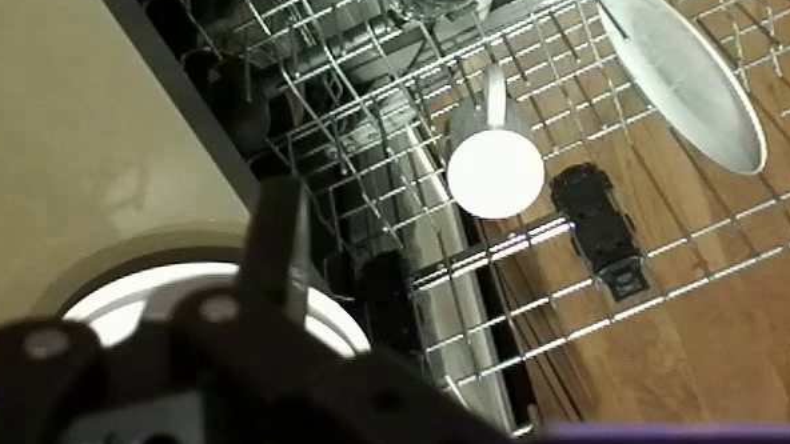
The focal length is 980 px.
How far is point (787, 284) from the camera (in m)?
2.00
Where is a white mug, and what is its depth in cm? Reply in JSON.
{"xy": [491, 151], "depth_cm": 81.0}
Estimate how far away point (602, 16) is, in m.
0.86
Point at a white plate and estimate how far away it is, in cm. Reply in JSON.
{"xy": [675, 64], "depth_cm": 80.8}
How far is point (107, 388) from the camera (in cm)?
10.9
